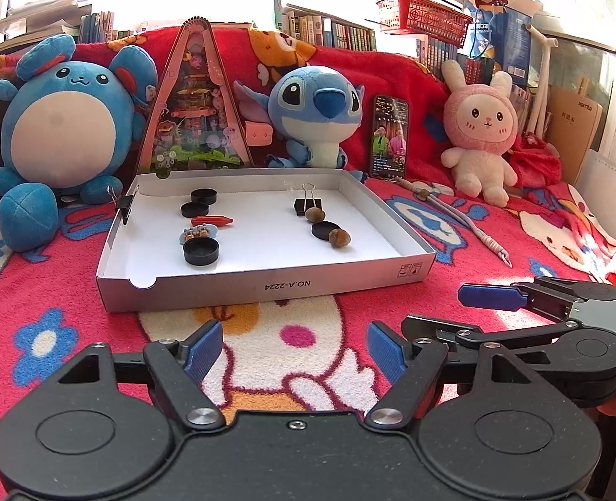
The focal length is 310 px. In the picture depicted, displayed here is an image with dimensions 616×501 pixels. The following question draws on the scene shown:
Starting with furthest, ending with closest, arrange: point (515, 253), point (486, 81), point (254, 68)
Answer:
point (486, 81), point (254, 68), point (515, 253)

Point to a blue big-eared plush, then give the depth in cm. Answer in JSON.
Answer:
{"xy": [319, 110], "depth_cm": 40.5}

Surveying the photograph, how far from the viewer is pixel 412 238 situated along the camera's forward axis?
325mm

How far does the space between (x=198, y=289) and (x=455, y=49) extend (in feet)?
2.426

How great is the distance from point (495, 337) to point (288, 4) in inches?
24.55

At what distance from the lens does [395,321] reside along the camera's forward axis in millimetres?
255

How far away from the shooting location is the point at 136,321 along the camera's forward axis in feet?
0.681

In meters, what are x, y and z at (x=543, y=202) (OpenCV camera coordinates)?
(0.534, -0.108, 0.555)

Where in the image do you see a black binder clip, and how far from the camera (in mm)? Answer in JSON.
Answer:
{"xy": [307, 204], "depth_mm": 389}

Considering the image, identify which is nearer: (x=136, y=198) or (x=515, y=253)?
(x=136, y=198)

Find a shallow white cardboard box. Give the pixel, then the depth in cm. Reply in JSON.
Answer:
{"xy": [265, 281], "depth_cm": 23.6}

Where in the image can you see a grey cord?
[458, 213]

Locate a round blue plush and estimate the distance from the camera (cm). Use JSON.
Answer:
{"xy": [64, 124], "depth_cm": 26.3}

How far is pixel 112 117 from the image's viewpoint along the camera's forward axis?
31.4cm

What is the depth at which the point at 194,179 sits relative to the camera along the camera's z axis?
39.2cm

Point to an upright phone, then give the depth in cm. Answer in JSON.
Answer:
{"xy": [390, 138], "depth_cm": 55.9}

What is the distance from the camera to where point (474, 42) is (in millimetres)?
588

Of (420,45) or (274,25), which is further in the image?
(420,45)

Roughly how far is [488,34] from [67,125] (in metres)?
0.887

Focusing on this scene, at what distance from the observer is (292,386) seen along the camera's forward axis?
0.188 m

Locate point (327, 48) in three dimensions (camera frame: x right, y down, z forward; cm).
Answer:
(3.9, -37.4, 49.3)

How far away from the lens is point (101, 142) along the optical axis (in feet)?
1.022

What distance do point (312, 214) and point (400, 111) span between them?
34.0 centimetres
